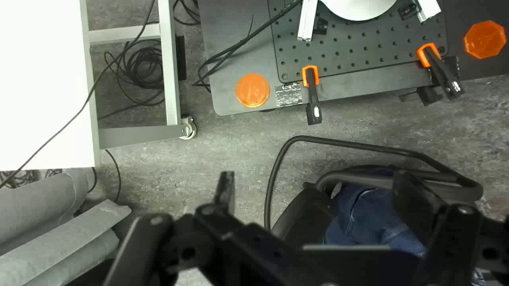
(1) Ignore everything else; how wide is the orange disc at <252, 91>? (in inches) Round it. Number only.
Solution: 3
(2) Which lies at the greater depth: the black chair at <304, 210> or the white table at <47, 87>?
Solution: white table
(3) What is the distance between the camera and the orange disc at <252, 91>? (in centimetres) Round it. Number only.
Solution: 61
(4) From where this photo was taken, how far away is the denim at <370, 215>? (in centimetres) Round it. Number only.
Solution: 71
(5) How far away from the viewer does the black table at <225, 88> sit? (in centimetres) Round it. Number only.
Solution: 63
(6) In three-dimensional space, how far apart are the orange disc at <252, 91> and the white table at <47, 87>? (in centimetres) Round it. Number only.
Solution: 45
